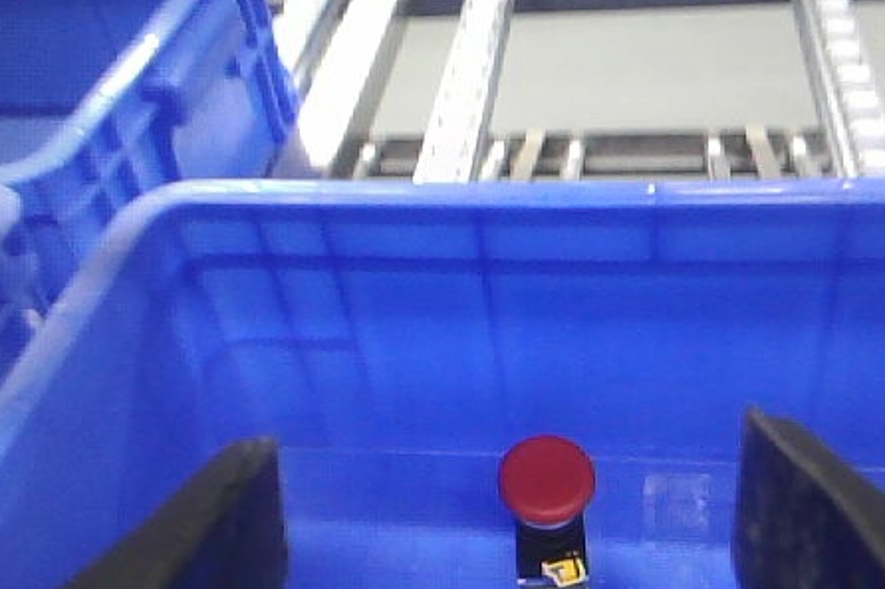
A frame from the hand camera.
What distance along the pointing axis separates the jaws from the glossy red round-capped button?
a: 23 cm
b: 39 cm
c: 14 cm
d: 66 cm
a
Does the end effector have to travel left to line up with the glossy red round-capped button?
a: No
b: Yes
a
